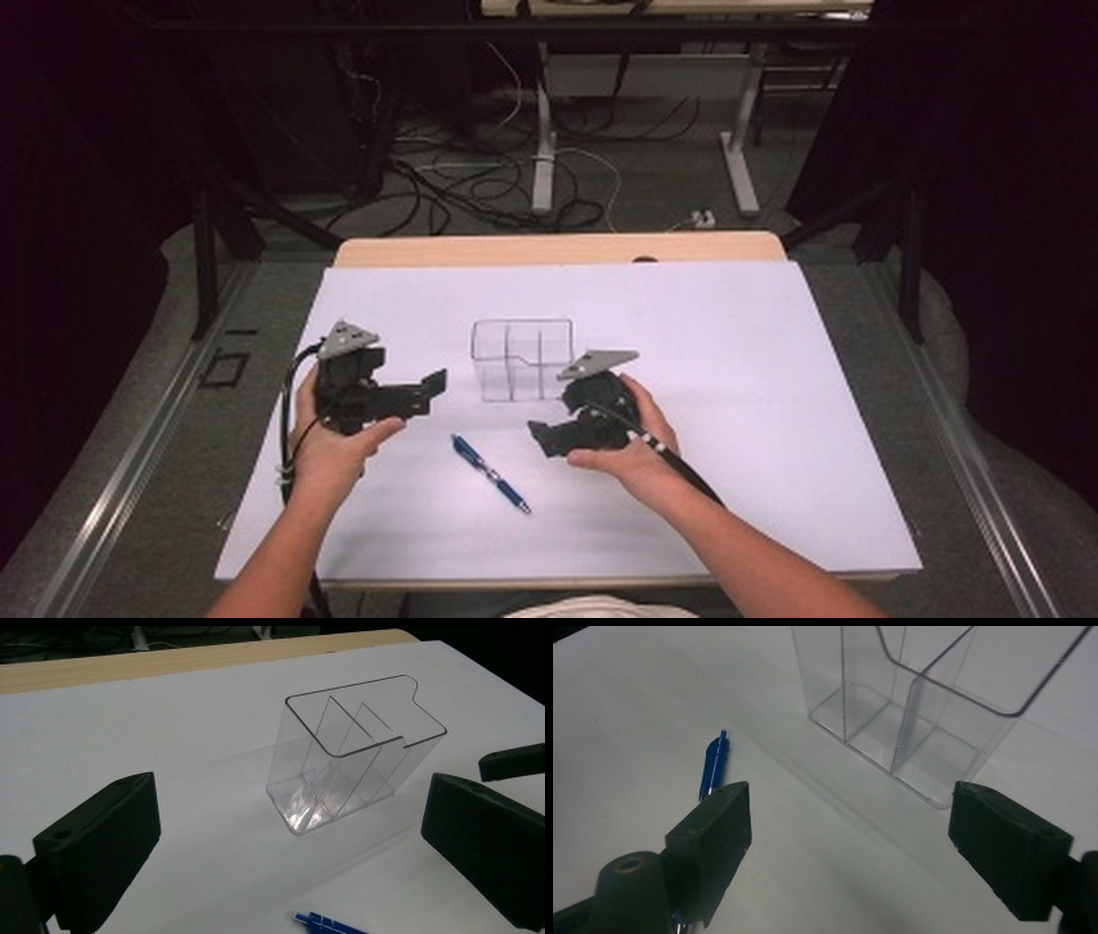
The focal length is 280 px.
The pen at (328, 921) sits 196 mm from the camera.
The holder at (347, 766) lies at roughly 177 mm from the camera.
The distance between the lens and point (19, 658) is 1336 mm.
